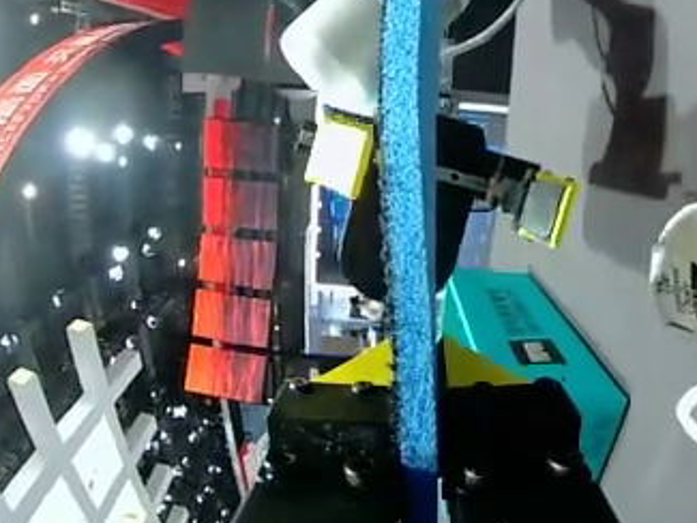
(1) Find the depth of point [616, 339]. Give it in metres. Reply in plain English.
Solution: 0.420 meters, roughly.
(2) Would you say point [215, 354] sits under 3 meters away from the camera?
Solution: no
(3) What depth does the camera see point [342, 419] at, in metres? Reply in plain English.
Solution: 0.085 meters or so.
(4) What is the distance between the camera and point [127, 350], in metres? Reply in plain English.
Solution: Approximately 5.551 meters.
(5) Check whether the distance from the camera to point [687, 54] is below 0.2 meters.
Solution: no
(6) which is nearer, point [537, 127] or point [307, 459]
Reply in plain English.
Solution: It's point [307, 459].
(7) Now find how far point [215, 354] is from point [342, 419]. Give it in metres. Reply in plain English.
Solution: 6.900 meters or so.
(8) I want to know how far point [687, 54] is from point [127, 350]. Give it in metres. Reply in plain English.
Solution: Just about 6.381 meters.
